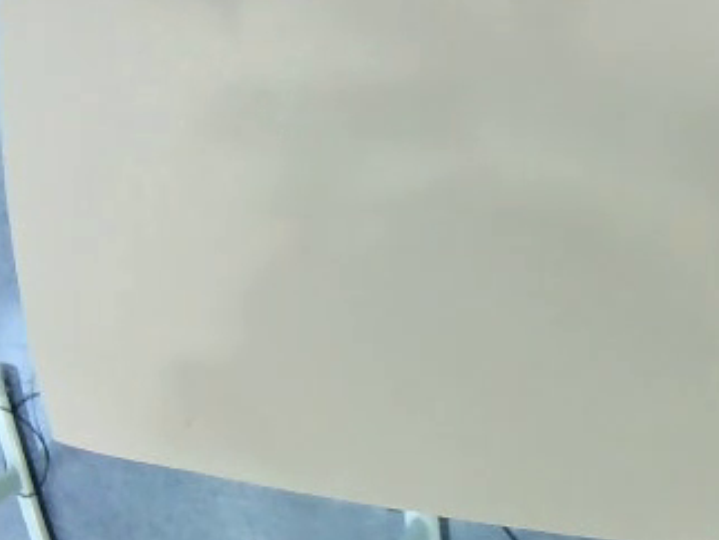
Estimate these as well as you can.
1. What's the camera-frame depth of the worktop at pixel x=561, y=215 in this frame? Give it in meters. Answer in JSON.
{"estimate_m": 0.235}
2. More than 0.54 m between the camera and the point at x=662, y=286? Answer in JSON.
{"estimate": false}
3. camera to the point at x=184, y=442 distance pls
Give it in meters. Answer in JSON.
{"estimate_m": 0.320}
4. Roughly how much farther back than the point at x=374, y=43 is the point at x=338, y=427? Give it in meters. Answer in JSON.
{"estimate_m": 0.039}
